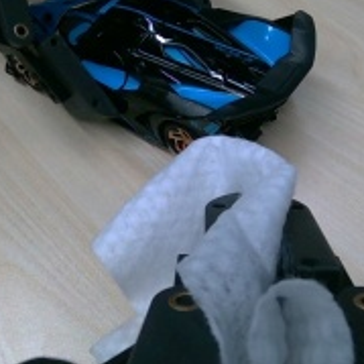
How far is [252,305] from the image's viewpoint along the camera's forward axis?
0.078 m

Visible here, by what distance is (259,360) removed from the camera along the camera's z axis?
0.066 m

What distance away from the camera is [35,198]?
18.5 centimetres

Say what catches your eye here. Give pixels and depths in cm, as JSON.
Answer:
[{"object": "crumpled white wet wipe", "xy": [226, 218], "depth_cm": 9.2}]

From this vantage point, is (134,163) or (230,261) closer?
(230,261)

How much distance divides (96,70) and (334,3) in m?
0.136

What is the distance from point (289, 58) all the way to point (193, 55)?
3.7 centimetres

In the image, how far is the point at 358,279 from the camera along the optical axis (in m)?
0.148

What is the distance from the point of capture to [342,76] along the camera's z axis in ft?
0.669

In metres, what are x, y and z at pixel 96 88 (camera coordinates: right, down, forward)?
(-0.034, -0.037, 0.181)

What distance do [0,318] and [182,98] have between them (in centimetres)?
10.2

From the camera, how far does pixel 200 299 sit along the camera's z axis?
0.074 m

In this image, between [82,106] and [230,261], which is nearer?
[230,261]

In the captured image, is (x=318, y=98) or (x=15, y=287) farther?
(x=318, y=98)

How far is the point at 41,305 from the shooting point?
15.8 centimetres

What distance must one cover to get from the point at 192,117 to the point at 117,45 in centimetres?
5.0

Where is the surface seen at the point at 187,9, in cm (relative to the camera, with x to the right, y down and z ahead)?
(0.3, -7.3, 19.0)

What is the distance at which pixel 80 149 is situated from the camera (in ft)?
0.646
